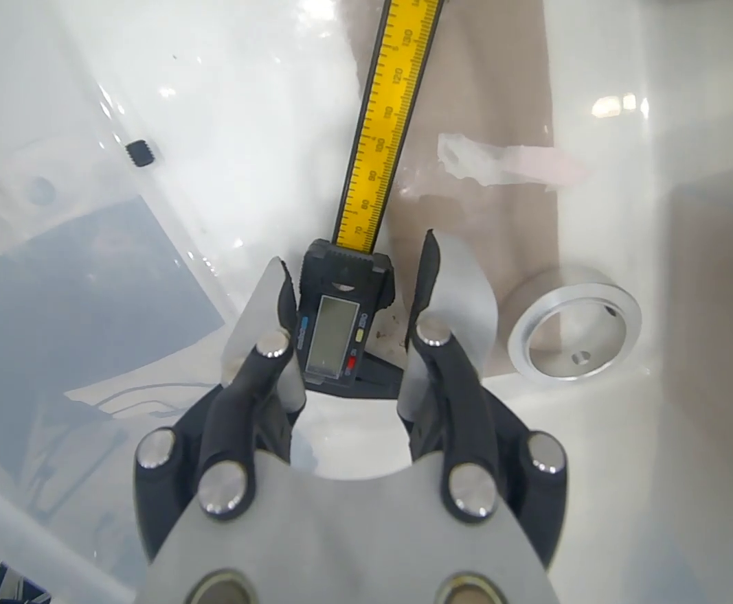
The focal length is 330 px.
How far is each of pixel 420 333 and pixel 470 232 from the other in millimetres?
54

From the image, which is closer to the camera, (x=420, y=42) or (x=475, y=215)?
(x=420, y=42)

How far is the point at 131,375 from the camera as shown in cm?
17.0

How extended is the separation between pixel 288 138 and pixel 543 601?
0.125 m

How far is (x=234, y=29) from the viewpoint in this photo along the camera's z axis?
8.8 centimetres

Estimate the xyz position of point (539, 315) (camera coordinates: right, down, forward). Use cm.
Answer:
(6.3, 0.5, 12.2)

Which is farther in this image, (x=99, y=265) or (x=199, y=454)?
(x=99, y=265)

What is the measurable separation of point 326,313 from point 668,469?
20.6 centimetres

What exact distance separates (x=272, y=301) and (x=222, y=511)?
58mm

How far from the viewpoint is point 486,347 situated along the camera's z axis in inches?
3.79

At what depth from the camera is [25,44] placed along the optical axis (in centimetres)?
8.9

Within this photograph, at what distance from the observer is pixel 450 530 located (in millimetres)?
57

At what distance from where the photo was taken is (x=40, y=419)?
7.77 inches

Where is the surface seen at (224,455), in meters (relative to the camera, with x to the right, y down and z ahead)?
(-0.027, 0.030, 0.065)

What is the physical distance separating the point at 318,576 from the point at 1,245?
18.9 centimetres

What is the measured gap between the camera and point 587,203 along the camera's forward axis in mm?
114

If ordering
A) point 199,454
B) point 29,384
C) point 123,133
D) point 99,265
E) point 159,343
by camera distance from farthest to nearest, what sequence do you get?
1. point 29,384
2. point 159,343
3. point 99,265
4. point 123,133
5. point 199,454

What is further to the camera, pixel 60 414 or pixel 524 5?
pixel 60 414

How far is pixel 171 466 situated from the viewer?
6.6 centimetres

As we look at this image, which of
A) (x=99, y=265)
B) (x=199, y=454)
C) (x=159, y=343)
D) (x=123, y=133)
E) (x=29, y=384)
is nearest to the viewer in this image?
(x=199, y=454)

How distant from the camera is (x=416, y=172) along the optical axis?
4.34 inches

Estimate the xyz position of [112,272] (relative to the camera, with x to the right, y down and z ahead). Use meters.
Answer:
(-0.111, -0.012, 0.137)
